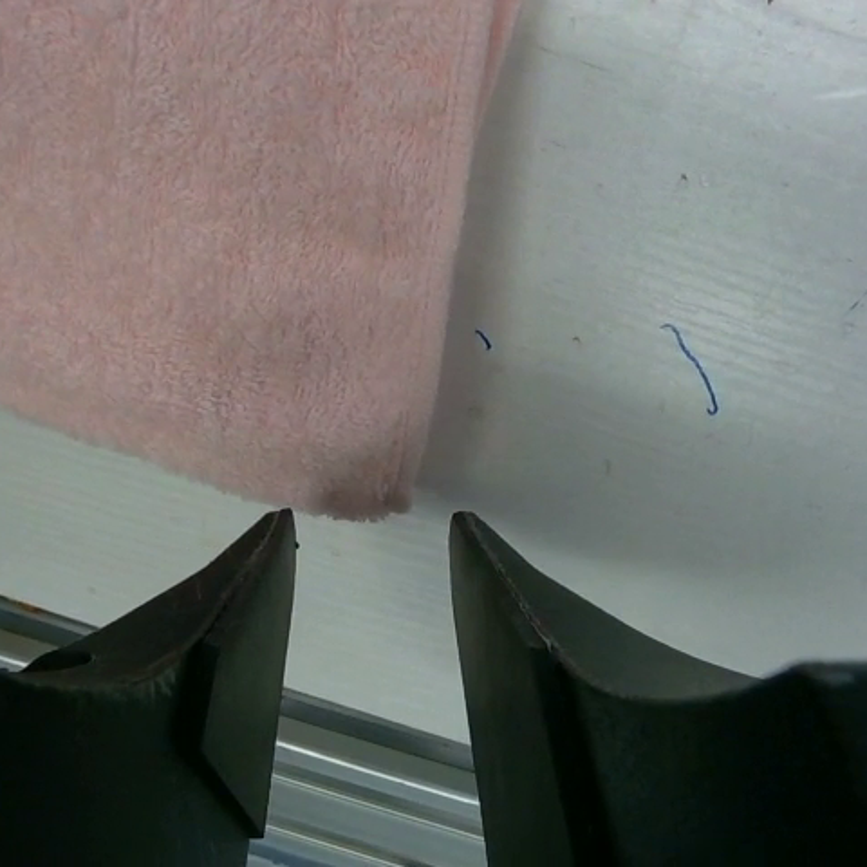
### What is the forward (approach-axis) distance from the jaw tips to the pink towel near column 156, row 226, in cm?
4.5

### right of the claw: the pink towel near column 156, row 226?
no

